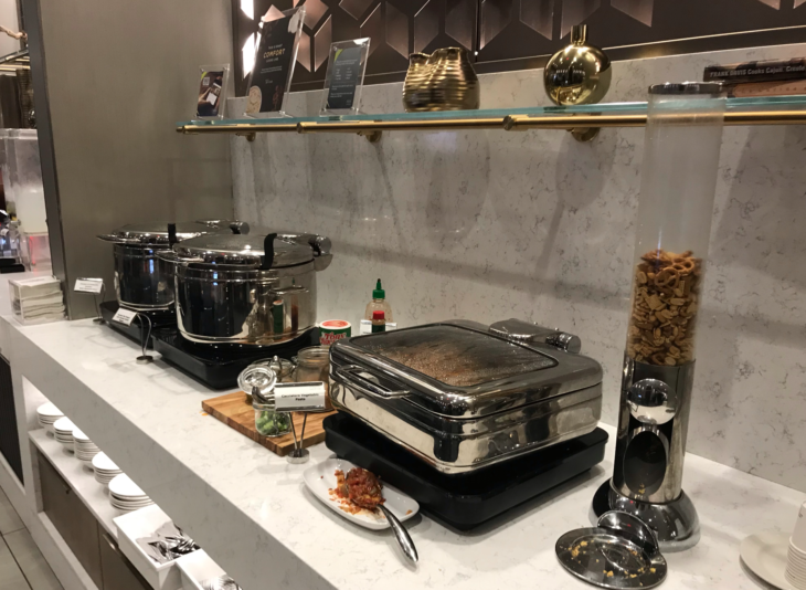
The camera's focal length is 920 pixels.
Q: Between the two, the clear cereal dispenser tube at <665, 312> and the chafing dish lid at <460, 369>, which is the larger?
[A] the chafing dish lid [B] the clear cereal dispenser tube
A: [B] the clear cereal dispenser tube
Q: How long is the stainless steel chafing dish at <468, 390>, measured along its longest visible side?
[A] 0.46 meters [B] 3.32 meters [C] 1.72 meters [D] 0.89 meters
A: [A] 0.46 meters
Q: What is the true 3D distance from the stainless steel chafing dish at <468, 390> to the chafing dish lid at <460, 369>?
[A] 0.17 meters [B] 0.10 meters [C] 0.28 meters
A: [B] 0.10 meters
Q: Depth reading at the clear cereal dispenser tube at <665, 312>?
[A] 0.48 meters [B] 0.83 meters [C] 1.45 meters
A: [C] 1.45 meters
